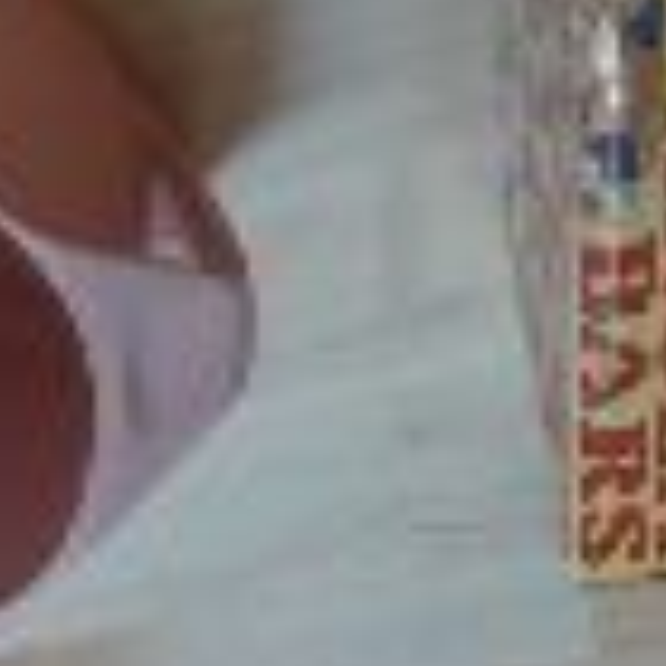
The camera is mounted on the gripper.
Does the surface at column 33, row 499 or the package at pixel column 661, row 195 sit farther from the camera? The surface at column 33, row 499 is the more distant one.
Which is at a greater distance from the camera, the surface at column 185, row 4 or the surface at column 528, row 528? The farther one is the surface at column 528, row 528.
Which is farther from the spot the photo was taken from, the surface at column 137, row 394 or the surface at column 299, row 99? The surface at column 299, row 99, it's more distant.
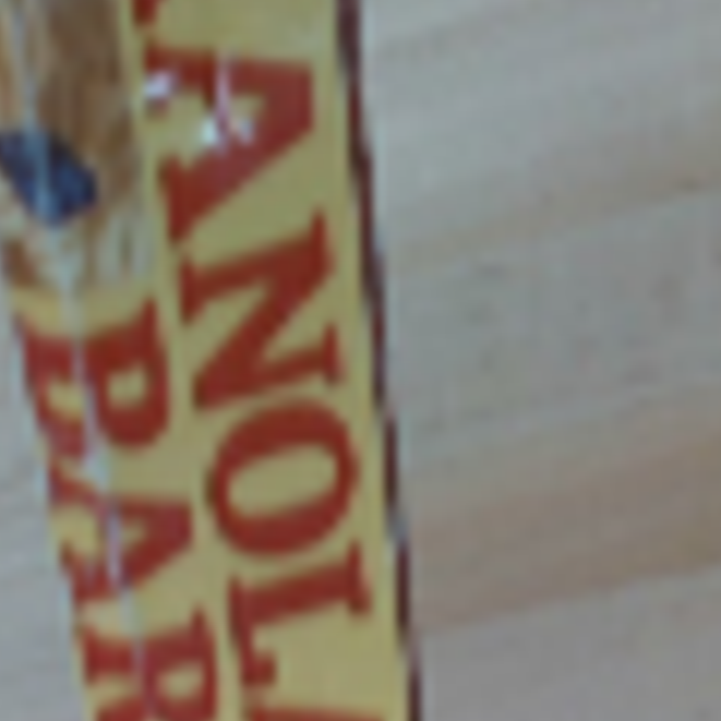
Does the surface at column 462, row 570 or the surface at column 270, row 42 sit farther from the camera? The surface at column 462, row 570 is the more distant one.
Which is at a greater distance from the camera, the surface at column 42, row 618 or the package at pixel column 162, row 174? The farther one is the surface at column 42, row 618.
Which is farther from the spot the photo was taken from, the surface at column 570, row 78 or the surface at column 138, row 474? The surface at column 570, row 78, it's more distant.
